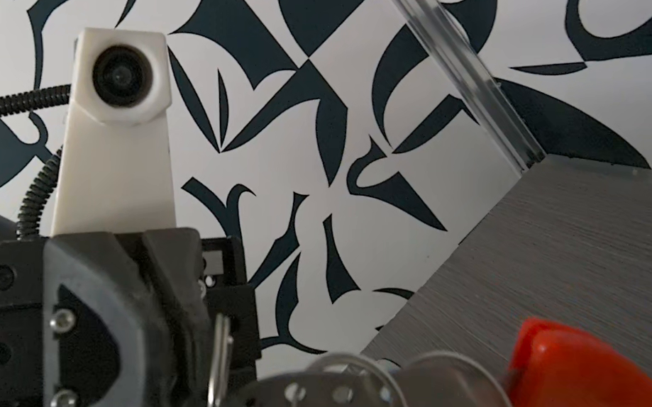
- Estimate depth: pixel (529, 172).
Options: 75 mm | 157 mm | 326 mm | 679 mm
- 679 mm
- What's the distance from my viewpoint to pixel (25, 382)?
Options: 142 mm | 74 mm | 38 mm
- 142 mm
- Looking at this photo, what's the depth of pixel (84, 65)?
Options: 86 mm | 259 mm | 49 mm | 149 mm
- 149 mm
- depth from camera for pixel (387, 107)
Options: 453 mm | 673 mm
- 673 mm
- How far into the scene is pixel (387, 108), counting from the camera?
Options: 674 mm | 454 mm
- 674 mm
